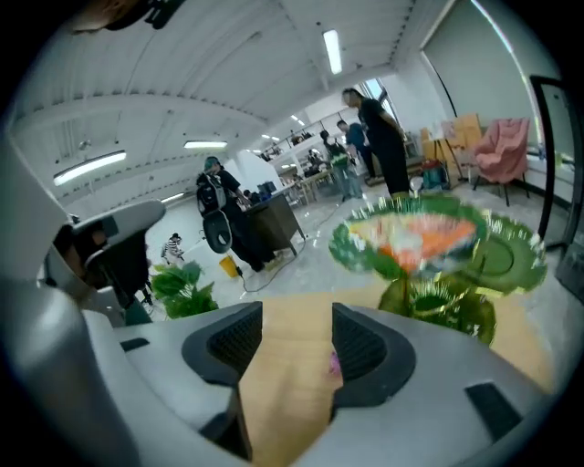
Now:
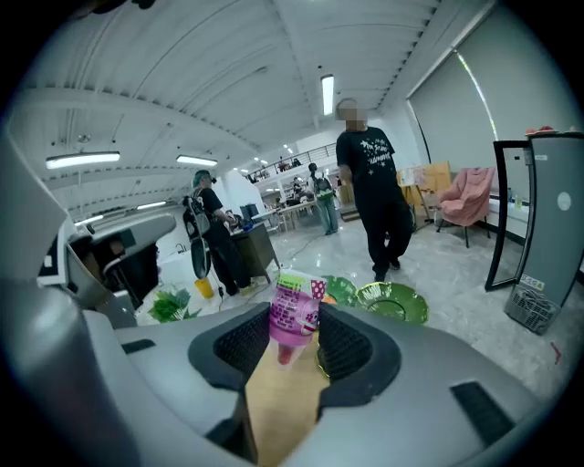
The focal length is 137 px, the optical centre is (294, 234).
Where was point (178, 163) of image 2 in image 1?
[187, 150]
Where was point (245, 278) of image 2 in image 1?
[268, 253]
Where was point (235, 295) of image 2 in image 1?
[261, 271]
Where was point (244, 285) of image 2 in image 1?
[268, 260]
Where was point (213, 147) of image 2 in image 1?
[220, 127]
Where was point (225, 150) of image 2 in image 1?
[233, 128]
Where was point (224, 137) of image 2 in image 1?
[228, 114]
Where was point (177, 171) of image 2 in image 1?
[188, 160]
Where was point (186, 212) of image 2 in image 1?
[199, 190]
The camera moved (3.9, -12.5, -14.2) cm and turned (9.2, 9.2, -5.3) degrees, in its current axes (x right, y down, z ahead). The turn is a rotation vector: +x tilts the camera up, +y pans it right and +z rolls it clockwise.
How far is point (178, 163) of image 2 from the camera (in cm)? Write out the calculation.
Same point in image 1: (187, 150)
Lens distortion: too large to triangulate
Estimated depth ≈ 270.9 cm
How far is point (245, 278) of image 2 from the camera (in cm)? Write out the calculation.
Same point in image 1: (268, 253)
Lens distortion: small
Without the rotation = (268, 253) rotated by (-9.2, -9.2, 5.3) degrees = (240, 274)
Parallax in x = 240 - 245 = -5 px, too small to triangulate
Estimated depth ≈ 163.5 cm
